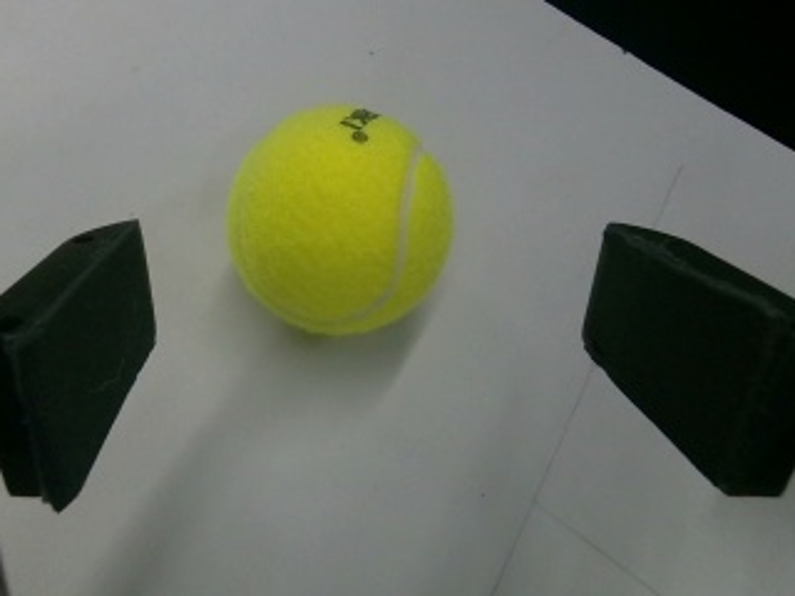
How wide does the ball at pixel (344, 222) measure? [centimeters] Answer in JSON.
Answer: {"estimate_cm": 6.2}
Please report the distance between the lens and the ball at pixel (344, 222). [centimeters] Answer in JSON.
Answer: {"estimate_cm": 13.3}
